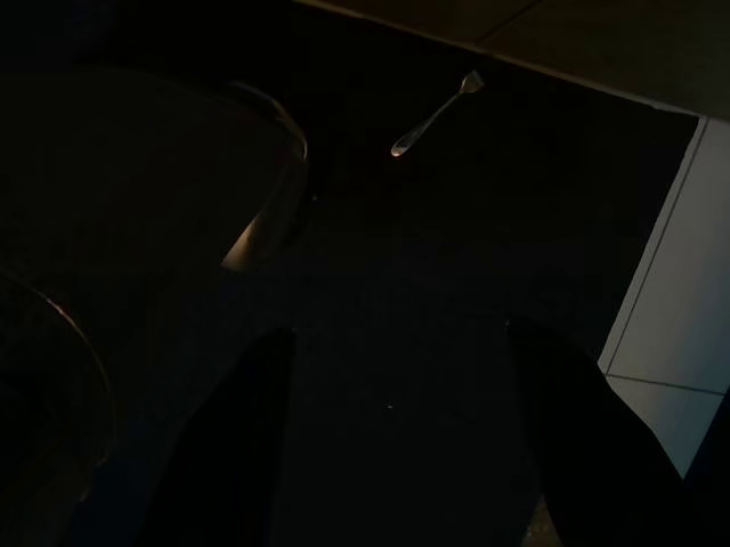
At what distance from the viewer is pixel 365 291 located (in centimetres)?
65.5

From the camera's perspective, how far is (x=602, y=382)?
8.5 cm
